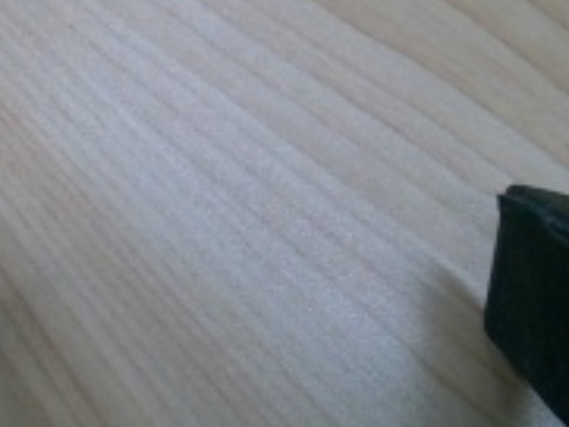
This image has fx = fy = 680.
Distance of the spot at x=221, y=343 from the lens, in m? 0.104
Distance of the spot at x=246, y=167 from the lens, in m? 0.118
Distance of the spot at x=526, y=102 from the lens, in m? 0.133
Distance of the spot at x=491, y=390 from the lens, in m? 0.108
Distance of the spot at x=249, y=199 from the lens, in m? 0.115
